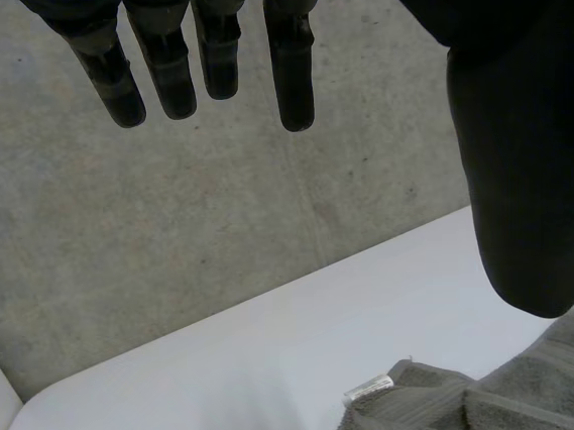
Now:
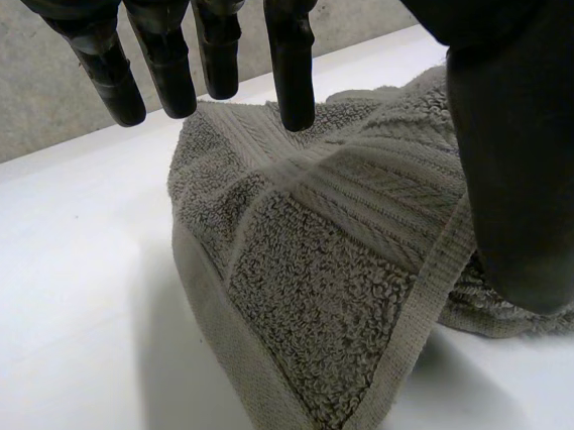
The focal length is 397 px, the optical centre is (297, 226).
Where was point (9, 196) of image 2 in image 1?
[156, 420]
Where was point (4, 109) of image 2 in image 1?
[140, 304]
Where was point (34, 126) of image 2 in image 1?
[162, 315]
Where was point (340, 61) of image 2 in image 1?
[434, 245]
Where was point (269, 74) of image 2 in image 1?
[364, 252]
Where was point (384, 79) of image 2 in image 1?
[493, 302]
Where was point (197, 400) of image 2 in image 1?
out of view
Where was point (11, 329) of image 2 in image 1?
out of view
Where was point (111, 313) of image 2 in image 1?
out of view
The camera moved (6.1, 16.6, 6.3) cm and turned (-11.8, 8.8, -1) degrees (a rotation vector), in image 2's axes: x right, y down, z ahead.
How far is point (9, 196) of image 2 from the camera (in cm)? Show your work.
Same point in image 1: (156, 420)
Lens distortion: small
With the camera's turn undone = (156, 420) rotated by (11.8, -8.8, 1) degrees = (94, 333)
Parallax in y = 333 - 196 = 137 px
Pixels from centre = 333 - 226 = 107 px
Depth = (focal length * move down - pixels from centre * move ahead) / parallax = (397 * 16.6 - 107 * 6.3) / 137 = (6590.2 - 674.1) / 137 = 5916.1 / 137 = 43.2 cm
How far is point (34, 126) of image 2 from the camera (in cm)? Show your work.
Same point in image 1: (162, 315)
Lens distortion: small
With the camera's turn undone = (162, 315) rotated by (11.8, -8.8, 1) degrees = (93, 232)
Parallax in y = 232 - 126 = 106 px
Pixels from centre = 232 - 226 = 6 px
Depth = (focal length * move down - pixels from centre * move ahead) / parallax = (397 * 16.6 - 6 * 6.3) / 106 = (6590.2 - 37.8) / 106 = 6552.4 / 106 = 61.8 cm
